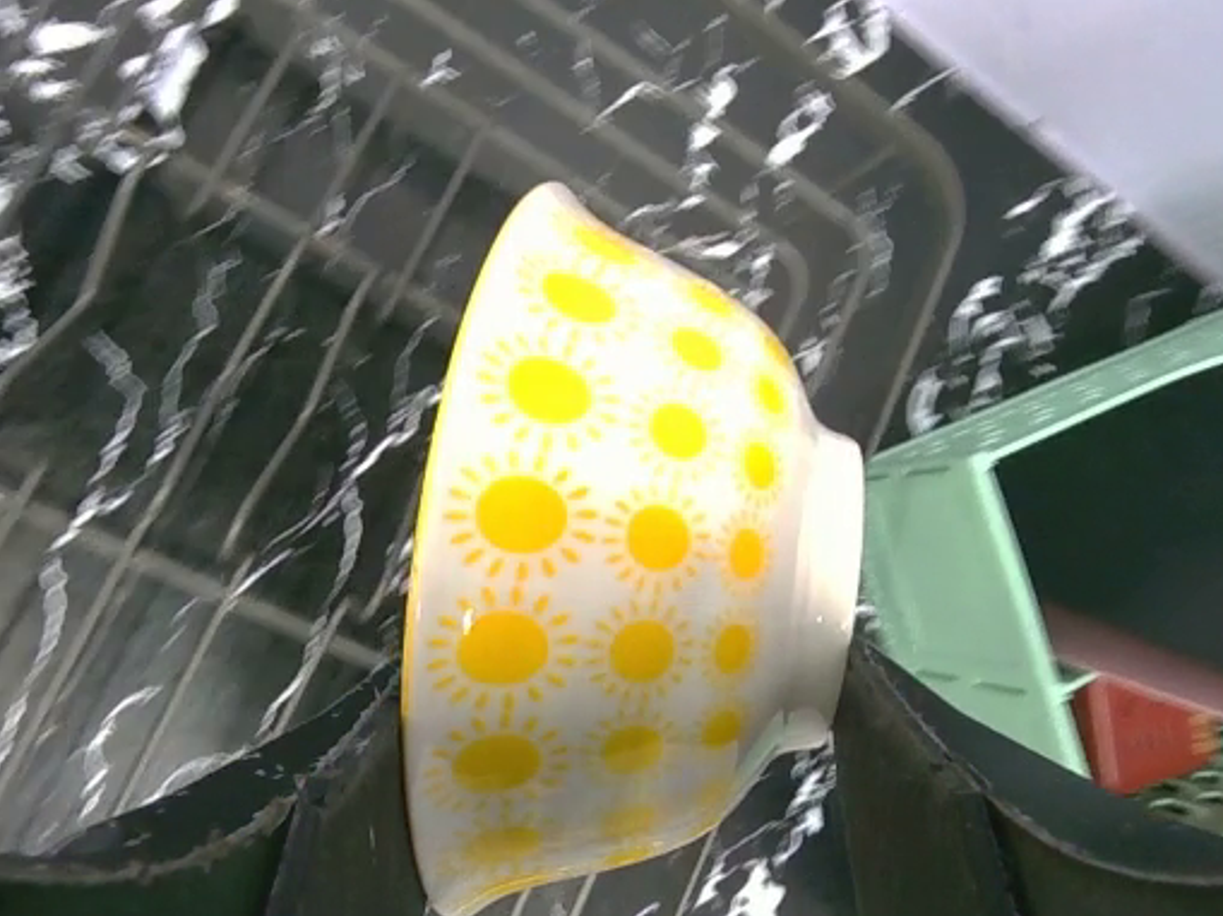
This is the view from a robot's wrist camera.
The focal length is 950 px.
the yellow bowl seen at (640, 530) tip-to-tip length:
9 cm.
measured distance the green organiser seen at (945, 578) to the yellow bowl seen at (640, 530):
24 cm.
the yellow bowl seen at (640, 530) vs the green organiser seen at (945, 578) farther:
The green organiser.
